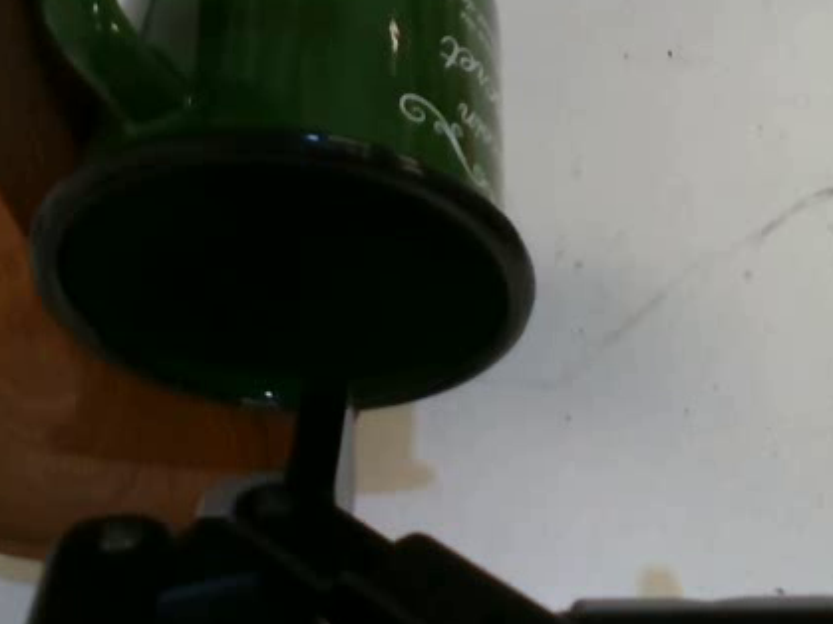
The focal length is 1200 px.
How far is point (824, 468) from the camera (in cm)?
29.9
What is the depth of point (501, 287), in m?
0.208
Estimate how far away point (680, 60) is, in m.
0.356
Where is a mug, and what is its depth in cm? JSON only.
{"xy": [279, 223], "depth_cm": 25.1}
